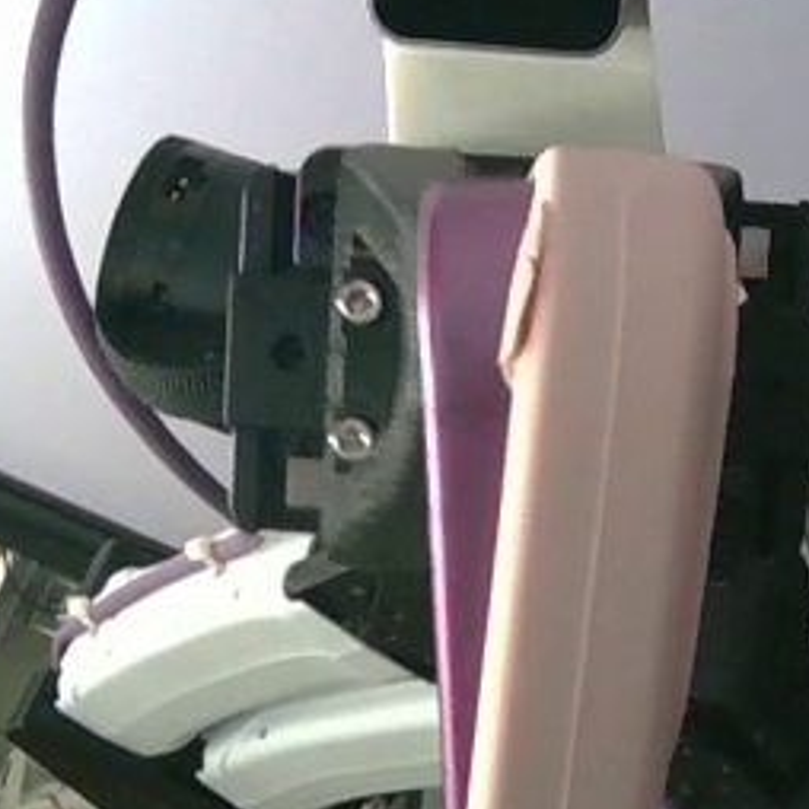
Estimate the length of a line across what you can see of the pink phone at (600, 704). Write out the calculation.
Actual span: about 1.3 cm
Edges: (478, 694), (682, 711)
Apparent span = sqrt((682 - 478)^2 + (711 - 694)^2) = 205 px
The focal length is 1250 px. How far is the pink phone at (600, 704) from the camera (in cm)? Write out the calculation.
Distance from the camera = focal length * actual span / apparent span = 1250 * 1.3 / 205 = 7.9 cm
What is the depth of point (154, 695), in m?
0.46
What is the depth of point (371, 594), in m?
0.36
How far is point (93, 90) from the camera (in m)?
0.62
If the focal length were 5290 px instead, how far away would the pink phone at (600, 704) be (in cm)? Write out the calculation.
Distance from the camera = focal length * actual span / apparent span = 5290 * 1.3 / 205 = 33.5 cm
